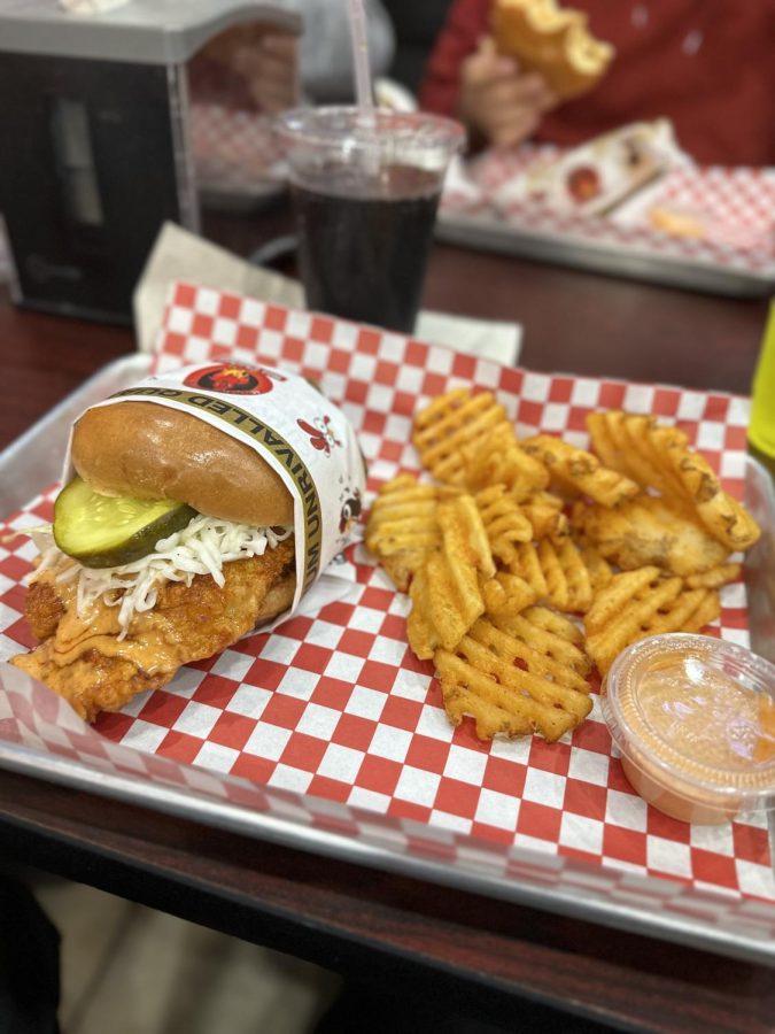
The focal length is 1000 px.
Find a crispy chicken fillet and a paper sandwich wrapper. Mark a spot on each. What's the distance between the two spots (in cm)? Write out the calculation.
Crispy chicken fillet: at (149, 631), depth ≈ 39.3 cm
Paper sandwich wrapper: at (279, 444), depth ≈ 41.0 cm
Gap across the image ≈ 8.9 cm
Depth gap = 41.0 - 39.3 = 1.7 cm
Distance = √(gap across the image² + depth gap²) = √(8.9² + 1.7²) = 9.1 cm
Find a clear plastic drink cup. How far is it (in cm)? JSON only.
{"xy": [365, 206], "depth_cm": 55.5}
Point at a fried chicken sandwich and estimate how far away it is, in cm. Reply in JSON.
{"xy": [155, 554], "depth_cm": 39.8}
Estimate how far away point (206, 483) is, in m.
0.398
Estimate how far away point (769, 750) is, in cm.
36.9
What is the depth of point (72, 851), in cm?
34.7
